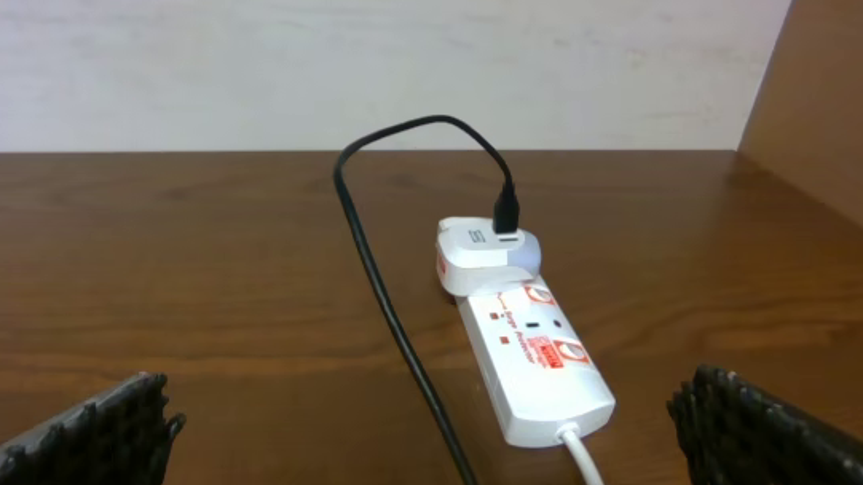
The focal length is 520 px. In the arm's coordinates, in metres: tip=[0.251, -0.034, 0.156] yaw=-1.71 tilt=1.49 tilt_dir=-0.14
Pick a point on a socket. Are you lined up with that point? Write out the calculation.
Socket: pixel (536, 353)
Spot straight below the gripper: below the picture
Gap right in the picture: about 0.078 m
Gap up in the picture: about 0.165 m
Picture right, in the arm's axes = (cos(yaw), sin(yaw)) = (cos(-1.71), sin(-1.71)) = (-0.139, -0.990)
Picture up, in the arm's axes = (-sin(yaw), cos(yaw)) = (0.990, -0.139)
Move = gap right * picture right + gap up * picture up = 0.078 * (-0.139, -0.990) + 0.165 * (0.990, -0.139) = (0.153, -0.100) m
Goal = tip + move = (0.251, -0.034) + (0.153, -0.100) = (0.404, -0.134) m
Distance to move = sqrt(0.153^2 + (-0.100)^2) = 0.183 m
Lined up (within 0.02 m)? 0.183 >= 0.02, so no
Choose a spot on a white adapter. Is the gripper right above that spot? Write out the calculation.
White adapter: pixel (479, 251)
Spot straight below the gripper: below the picture
Gap right in the picture: about 0.047 m
Gap up in the picture: about 0.228 m
Picture right, in the arm's axes = (cos(yaw), sin(yaw)) = (cos(-1.71), sin(-1.71)) = (-0.139, -0.990)
Picture up, in the arm's axes = (-sin(yaw), cos(yaw)) = (0.990, -0.139)
Move = gap right * picture right + gap up * picture up = 0.047 * (-0.139, -0.990) + 0.228 * (0.990, -0.139) = (0.219, -0.078) m
Goal = tip + move = (0.251, -0.034) + (0.219, -0.078) = (0.470, -0.112) m
Distance to move = sqrt(0.219^2 + (-0.078)^2) = 0.232 m
Lined up (within 0.02 m)? 0.232 >= 0.02, so no
